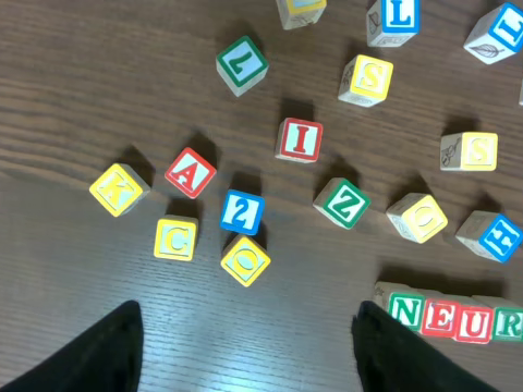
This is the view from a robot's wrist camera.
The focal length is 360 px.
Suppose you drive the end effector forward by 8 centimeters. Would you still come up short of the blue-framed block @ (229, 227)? Yes.
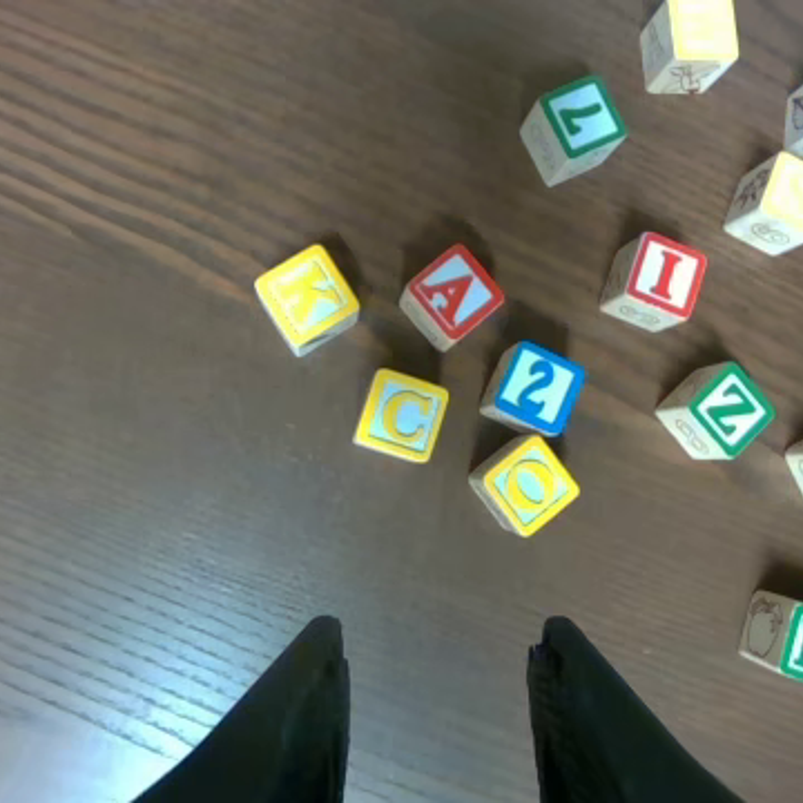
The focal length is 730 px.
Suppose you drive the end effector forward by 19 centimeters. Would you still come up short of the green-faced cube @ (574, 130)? Yes.
